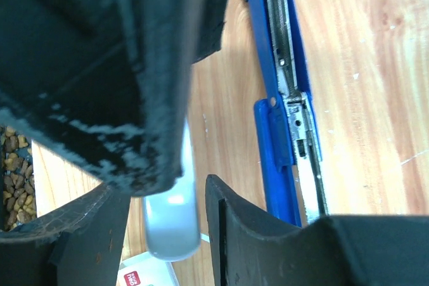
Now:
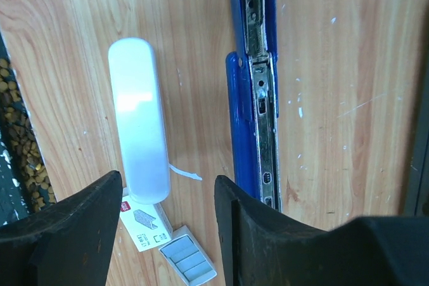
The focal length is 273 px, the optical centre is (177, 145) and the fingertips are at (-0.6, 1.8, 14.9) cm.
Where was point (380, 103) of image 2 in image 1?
[425, 160]
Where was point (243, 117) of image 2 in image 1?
[279, 163]
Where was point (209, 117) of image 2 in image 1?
[238, 168]
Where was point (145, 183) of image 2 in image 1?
[169, 239]
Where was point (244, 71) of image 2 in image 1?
[277, 111]
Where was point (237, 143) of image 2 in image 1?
[274, 198]
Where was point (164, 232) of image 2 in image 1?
out of view
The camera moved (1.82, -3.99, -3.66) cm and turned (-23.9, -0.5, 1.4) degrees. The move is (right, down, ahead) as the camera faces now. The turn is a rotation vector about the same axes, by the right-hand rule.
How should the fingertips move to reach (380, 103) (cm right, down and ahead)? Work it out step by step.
Match in image 1: (425, 160)
Lens distortion: small
Corrected for the turn = (425, 160) rotated by (23.9, 0.5, -1.4) degrees = (447, 34)
Shift in y = 34 − 103 = -69 px
Pixels from centre = 34 − 145 = -111 px
Depth = (focal length × move down − pixels from centre × move ahead) ÷ shift = (273 × (-3.99) − (-111) × (-3.66)) ÷ (-69) = (-1089.27 − 406.26) ÷ (-69) = -1495.53 ÷ (-69) = 21.7 cm
Right of the camera ≈ 16.3 cm
Down from the camera ≈ -3.4 cm
Offset = (right, down, depth) − fingertips = (16.3, -3.4, 21.7) − (-0.6, 1.8, 14.9) = (16.9, -5.2, 6.8) cm
Between the fingers? no
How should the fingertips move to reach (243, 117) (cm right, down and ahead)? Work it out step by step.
Match in image 1: (279, 163)
Lens distortion: small
Corrected for the turn = (279, 163) rotated by (23.9, 0.5, -1.4) degrees = (287, 42)
Shift in y = 42 − 117 = -75 px
Pixels from centre = 42 − 145 = -103 px
Depth = (focal length × move down − pixels from centre × move ahead) ÷ shift = (273 × (-3.99) − (-103) × (-3.66)) ÷ (-75) = (-1089.27 − 376.98) ÷ (-75) = -1466.25 ÷ (-75) = 19.6 cm
Right of the camera = (x − centre x) × depth ÷ focal length = (243 − 177) × 19.6 ÷ 273 = 4.7 cm
Down from the camera = (y − centre y) × depth ÷ focal length = (117 − 145) × 19.6 ÷ 273 = -2.0 cm
Offset = (right, down, depth) − fingertips = (4.7, -2.0, 19.6) − (-0.6, 1.8, 14.9) = (5.3, -3.8, 4.7) cm
Between the fingers? no
